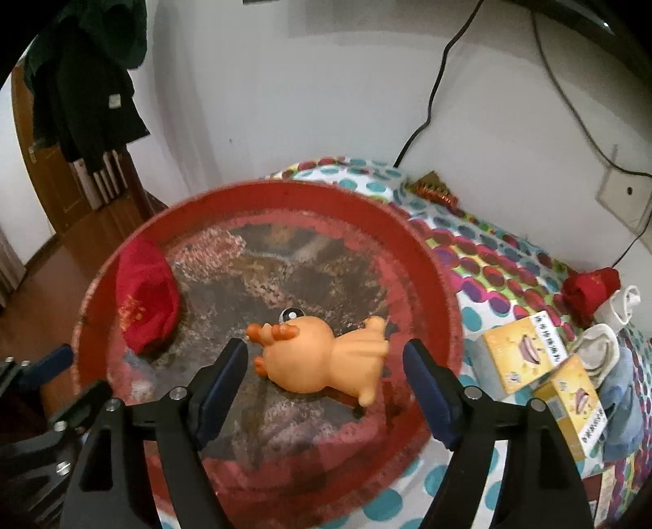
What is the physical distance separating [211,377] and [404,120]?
15.22 inches

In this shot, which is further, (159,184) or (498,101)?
(159,184)

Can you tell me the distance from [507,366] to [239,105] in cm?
67.3

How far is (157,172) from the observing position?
1093mm

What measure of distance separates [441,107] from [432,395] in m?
0.351

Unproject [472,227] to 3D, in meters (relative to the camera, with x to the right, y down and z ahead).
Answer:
(0.210, -0.069, 0.313)

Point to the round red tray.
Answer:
(444, 285)

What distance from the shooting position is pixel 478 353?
0.175m

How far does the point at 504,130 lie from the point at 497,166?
2.16 inches

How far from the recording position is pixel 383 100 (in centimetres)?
30.5

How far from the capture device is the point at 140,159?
3.933ft

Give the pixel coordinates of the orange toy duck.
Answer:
(322, 358)

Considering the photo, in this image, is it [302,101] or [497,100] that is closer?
[497,100]

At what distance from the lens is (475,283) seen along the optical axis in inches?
9.65

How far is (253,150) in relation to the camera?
1.799 feet

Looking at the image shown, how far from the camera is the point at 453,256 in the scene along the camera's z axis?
275 millimetres

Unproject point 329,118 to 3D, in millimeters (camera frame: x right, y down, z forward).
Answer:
(6, -277, 380)

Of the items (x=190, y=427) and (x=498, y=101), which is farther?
(x=498, y=101)

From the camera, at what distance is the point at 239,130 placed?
0.529 m
